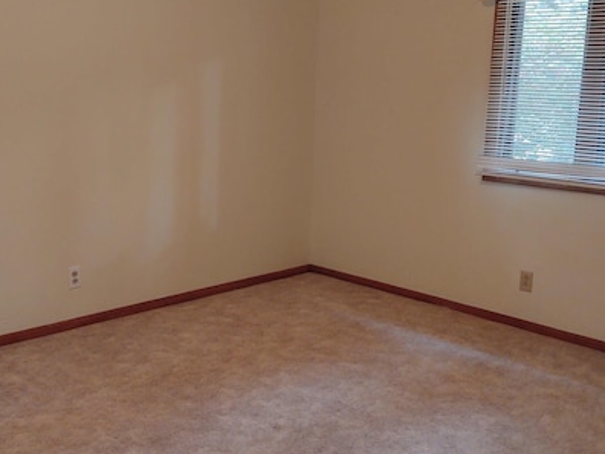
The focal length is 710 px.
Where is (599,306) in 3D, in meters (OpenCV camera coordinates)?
(1.55, 0.41, 3.88)

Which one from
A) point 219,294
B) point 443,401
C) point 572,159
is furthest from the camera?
point 219,294

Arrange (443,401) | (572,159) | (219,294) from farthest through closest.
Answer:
1. (219,294)
2. (572,159)
3. (443,401)

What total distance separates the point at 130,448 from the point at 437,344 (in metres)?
1.82

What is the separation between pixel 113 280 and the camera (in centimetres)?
400

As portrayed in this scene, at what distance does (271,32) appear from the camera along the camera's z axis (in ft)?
15.1

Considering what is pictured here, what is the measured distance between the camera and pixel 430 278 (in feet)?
15.0

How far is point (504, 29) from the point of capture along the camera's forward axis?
4.01 m

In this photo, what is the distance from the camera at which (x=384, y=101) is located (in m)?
4.62

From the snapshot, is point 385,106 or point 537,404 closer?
point 537,404

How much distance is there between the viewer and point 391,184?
15.3 feet

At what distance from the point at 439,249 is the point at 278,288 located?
107 centimetres

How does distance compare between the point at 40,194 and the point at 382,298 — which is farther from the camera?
the point at 382,298

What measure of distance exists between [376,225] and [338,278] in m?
0.51

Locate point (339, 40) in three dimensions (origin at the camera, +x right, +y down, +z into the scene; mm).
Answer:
(250, -1255, 4797)

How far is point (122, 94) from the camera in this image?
12.6 feet

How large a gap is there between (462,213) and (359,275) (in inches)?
35.7

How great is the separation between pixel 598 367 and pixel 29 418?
2.67 m

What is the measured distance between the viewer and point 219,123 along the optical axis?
4392 mm

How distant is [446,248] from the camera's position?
14.6 feet

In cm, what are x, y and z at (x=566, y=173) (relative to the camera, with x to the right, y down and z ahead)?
(139, -29, 389)

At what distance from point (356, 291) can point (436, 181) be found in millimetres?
901

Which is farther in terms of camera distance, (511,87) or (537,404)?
(511,87)
